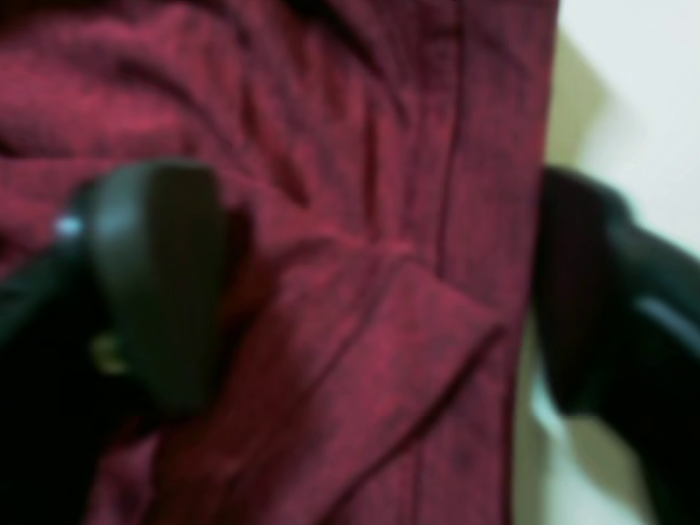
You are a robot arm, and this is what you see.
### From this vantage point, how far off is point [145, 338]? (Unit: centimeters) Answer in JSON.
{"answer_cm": 8.1}

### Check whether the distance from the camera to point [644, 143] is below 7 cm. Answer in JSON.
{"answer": false}

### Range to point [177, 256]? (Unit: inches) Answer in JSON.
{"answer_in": 3.2}

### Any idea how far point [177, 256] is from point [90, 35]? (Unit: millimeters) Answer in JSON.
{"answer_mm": 46}

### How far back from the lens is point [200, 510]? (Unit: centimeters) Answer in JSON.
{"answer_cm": 9.4}

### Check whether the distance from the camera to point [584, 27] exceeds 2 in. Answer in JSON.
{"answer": true}

